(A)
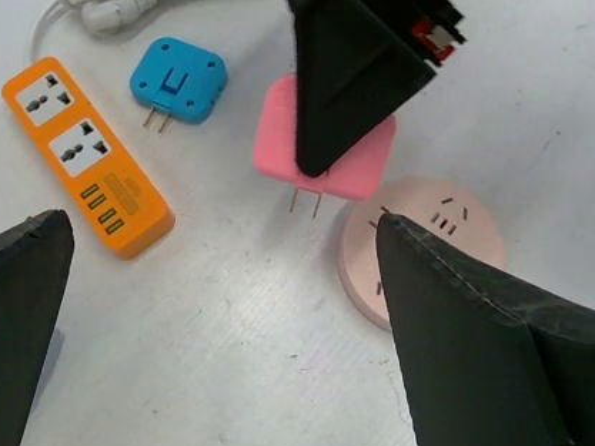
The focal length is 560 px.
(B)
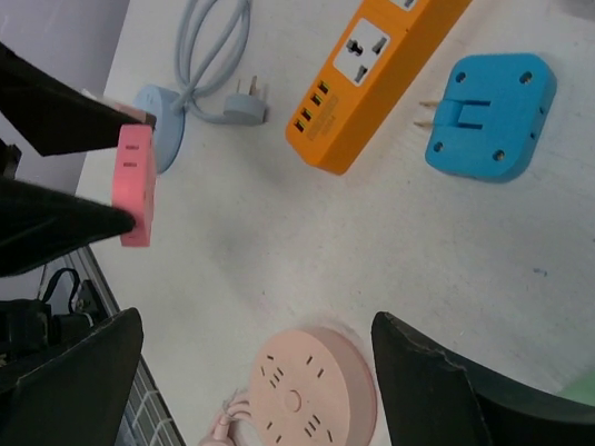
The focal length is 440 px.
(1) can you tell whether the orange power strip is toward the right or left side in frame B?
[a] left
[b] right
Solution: b
